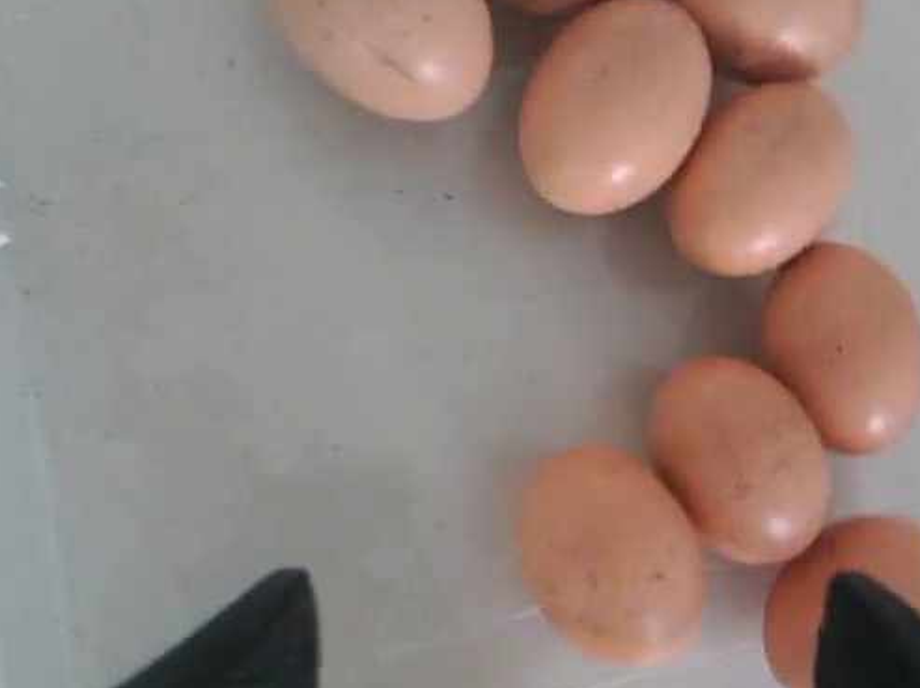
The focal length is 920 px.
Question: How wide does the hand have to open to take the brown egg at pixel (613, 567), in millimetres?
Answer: 40 mm

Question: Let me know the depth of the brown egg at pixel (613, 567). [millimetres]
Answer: 209 mm

